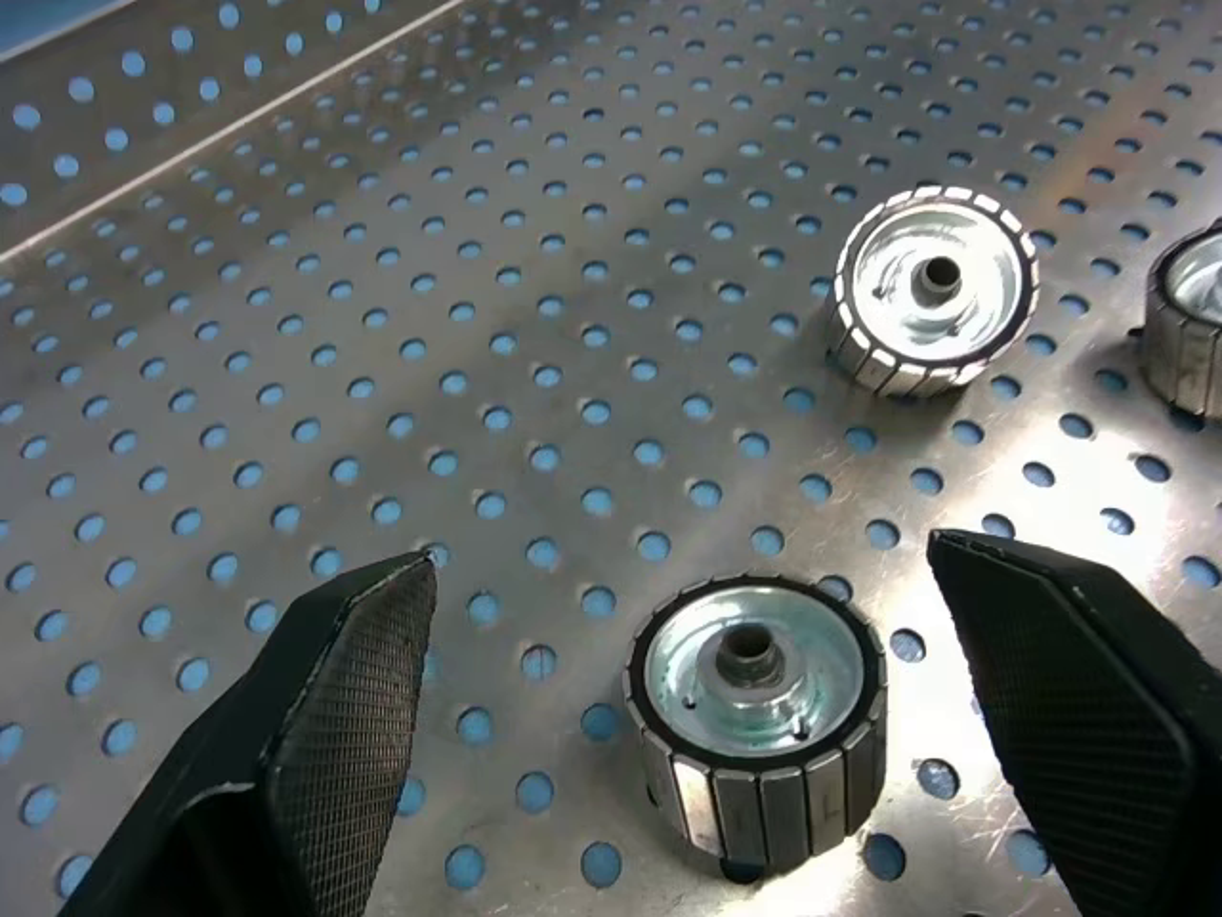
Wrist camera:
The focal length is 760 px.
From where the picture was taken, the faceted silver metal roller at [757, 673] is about twelve centimetres away.
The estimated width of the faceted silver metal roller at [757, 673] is four centimetres.
